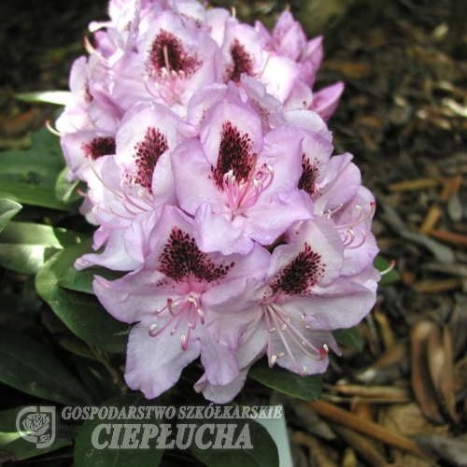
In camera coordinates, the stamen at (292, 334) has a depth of 0.313 metres.
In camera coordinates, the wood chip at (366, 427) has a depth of 0.415 metres.
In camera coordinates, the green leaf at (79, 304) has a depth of 0.324 metres.
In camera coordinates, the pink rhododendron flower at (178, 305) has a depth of 0.307 metres.
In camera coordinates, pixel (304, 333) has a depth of 0.315 metres.
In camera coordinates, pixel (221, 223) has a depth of 0.293 metres.
